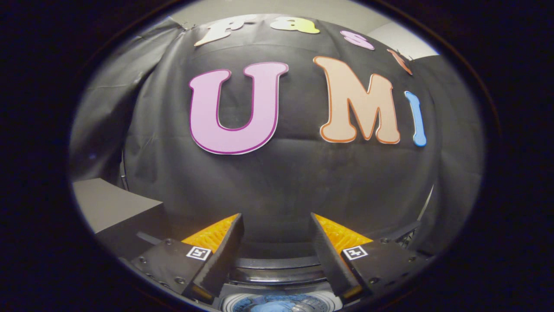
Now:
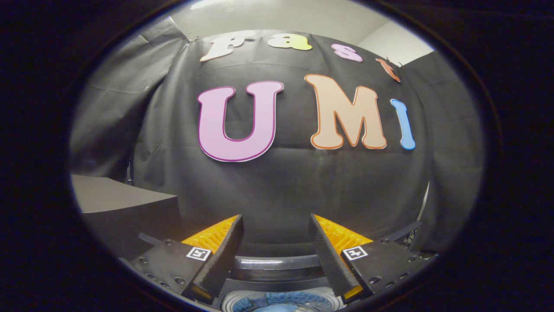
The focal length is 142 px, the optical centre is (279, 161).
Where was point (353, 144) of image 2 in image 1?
[366, 137]
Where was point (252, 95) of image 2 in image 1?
[251, 77]
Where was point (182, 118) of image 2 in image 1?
[173, 107]
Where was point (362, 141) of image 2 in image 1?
[375, 135]
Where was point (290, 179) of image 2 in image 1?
[294, 175]
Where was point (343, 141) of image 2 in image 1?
[356, 134]
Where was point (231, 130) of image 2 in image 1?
[226, 117]
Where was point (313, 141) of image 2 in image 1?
[323, 132]
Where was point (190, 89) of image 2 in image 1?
[182, 75]
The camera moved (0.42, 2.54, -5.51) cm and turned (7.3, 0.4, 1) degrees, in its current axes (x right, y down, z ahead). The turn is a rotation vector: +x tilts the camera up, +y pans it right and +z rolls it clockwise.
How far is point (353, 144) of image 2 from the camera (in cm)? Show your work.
In image 1: (366, 137)
Lens distortion: too large to triangulate
Estimated depth: about 40.1 cm
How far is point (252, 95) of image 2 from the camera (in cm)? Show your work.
In image 1: (251, 77)
Lens distortion: too large to triangulate
Estimated depth: about 40.4 cm
